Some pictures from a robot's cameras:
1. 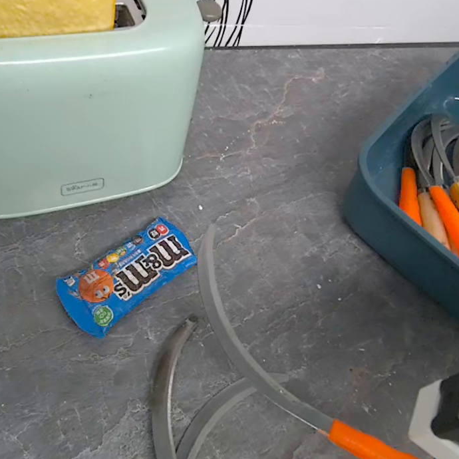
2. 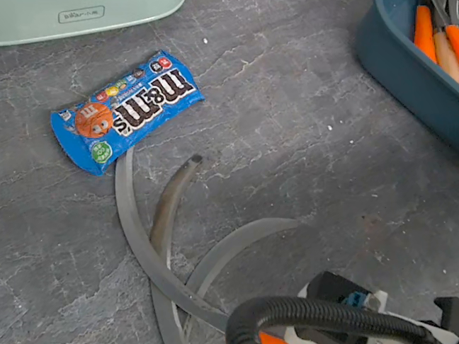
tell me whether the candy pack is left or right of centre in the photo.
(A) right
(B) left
B

